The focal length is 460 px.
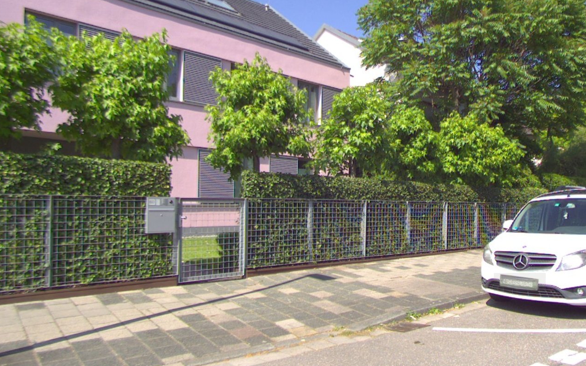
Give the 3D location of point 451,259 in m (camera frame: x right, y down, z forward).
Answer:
(3.76, 1.73, 10.49)

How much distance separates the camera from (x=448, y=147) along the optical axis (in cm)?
1231

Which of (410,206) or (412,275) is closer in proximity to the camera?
(412,275)

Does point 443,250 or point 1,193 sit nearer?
point 1,193

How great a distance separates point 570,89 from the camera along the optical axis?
566 inches

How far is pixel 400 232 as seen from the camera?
10.7 metres

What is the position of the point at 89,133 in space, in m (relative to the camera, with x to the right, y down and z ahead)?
(-3.08, -0.72, 7.39)

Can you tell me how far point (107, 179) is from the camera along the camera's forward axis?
7.04 m

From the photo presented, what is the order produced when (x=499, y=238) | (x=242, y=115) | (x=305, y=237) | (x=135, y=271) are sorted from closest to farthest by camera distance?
(x=499, y=238) → (x=135, y=271) → (x=242, y=115) → (x=305, y=237)

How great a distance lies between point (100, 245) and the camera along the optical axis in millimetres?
6949

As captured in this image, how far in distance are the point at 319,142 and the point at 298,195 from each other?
194 cm

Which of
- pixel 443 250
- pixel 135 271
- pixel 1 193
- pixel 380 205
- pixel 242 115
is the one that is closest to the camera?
pixel 1 193

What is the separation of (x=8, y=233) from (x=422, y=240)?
8.44m

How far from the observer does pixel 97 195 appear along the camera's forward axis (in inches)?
273

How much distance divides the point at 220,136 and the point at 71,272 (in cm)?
339

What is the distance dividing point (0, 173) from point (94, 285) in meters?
1.84

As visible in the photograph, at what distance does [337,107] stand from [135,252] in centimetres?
527

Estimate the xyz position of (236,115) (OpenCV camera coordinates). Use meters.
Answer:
(-0.99, -1.17, 8.51)

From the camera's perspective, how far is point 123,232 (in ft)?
23.5

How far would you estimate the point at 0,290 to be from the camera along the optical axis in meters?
6.19

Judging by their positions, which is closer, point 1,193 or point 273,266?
point 1,193

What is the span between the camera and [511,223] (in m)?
7.54

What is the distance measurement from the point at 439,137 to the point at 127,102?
751cm
